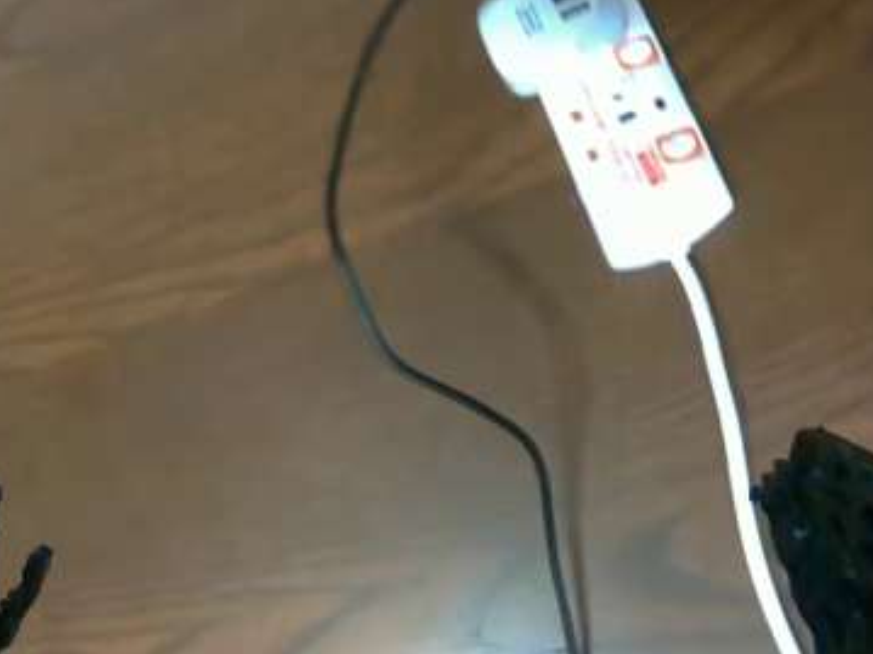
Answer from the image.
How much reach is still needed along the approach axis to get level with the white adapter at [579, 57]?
31.2 cm

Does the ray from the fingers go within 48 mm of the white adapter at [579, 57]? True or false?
false

